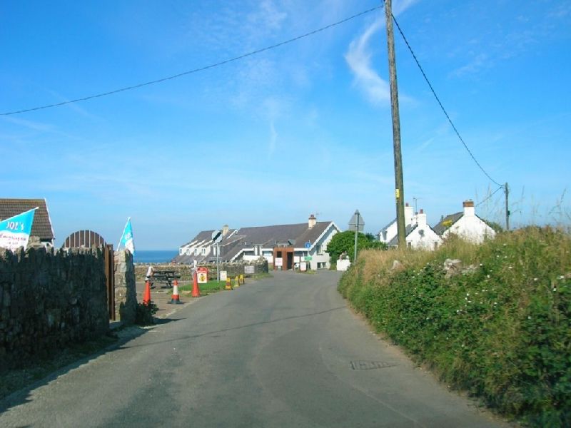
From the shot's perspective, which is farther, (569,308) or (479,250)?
(479,250)

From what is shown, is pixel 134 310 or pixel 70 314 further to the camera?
pixel 134 310

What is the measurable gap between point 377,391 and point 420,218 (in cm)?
4649

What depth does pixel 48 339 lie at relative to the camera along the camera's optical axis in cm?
980

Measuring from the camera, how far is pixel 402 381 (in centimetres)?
835

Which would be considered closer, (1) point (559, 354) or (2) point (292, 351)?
(1) point (559, 354)

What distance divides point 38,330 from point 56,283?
1.12m

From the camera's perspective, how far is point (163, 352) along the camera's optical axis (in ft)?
35.6

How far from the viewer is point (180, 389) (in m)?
7.87

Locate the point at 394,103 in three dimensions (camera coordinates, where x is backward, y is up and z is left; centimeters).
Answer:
(-1667, 322, -315)

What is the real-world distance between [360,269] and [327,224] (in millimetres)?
57688

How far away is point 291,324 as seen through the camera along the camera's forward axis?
49.5 ft

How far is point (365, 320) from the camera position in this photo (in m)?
15.9

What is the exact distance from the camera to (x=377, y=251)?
2022 cm

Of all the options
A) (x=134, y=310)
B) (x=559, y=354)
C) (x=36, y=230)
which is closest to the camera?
(x=559, y=354)

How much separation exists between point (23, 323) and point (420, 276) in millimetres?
6441

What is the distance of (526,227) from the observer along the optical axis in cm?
858

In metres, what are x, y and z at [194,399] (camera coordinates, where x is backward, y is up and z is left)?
(-7.33, -2.36, 1.16)

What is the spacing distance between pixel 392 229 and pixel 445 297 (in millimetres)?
61649

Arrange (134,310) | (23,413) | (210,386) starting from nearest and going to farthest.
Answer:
(23,413), (210,386), (134,310)

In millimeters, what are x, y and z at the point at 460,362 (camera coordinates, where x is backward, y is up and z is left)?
(-7324, -1885, -2221)

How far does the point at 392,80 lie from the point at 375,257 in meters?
5.25

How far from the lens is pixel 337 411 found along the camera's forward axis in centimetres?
674
